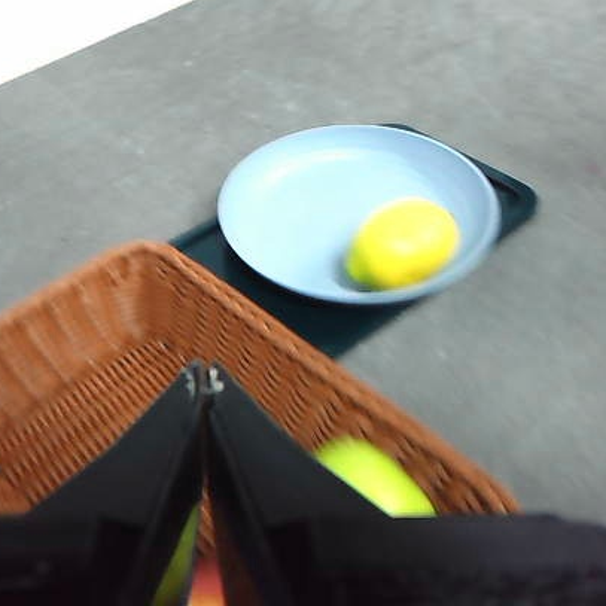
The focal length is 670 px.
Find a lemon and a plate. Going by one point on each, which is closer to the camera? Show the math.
Lemon: pixel (408, 240), depth ~ 44.0 cm
Plate: pixel (297, 200), depth ~ 55.5 cm
Depths: 44.0 < 55.5
Closer to the camera: lemon
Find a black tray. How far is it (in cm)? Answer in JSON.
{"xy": [332, 326], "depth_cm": 45.8}
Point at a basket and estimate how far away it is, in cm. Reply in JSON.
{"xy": [5, 413], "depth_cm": 42.0}
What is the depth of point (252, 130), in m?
0.65
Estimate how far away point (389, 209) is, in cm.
46.2
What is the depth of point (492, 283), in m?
0.48
